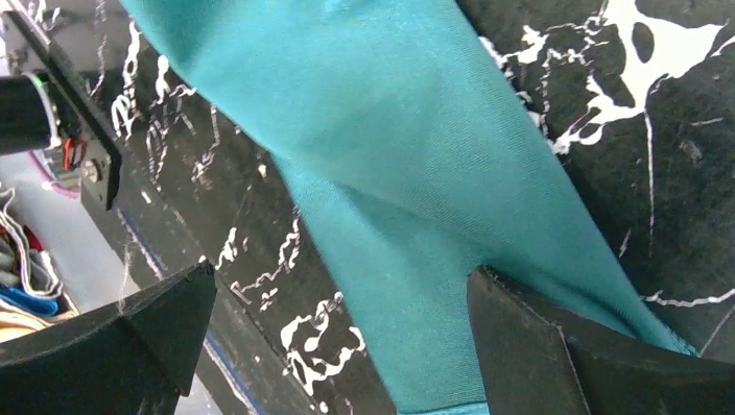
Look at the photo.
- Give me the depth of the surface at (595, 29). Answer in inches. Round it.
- The depth is 5 inches.
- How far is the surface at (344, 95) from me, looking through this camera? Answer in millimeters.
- 158 millimeters from the camera.
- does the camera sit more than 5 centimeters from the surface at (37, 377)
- yes
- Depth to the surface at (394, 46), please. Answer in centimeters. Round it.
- 14 centimeters from the camera.
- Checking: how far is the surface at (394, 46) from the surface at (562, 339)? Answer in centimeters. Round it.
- Close to 10 centimeters.
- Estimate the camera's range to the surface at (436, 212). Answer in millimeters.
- Roughly 151 millimeters from the viewpoint.
